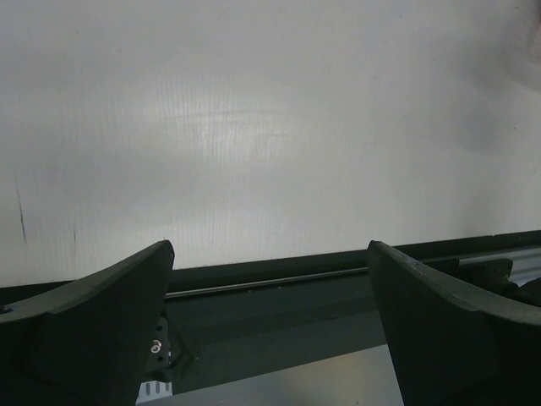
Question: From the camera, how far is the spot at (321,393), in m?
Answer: 0.503 m

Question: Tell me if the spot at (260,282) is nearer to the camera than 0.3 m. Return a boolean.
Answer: false

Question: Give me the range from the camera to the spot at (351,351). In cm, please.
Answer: 50.3 cm

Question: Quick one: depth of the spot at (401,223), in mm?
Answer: 480 mm

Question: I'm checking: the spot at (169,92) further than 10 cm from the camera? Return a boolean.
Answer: true

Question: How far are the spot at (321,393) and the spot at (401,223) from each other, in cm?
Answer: 28.5 cm

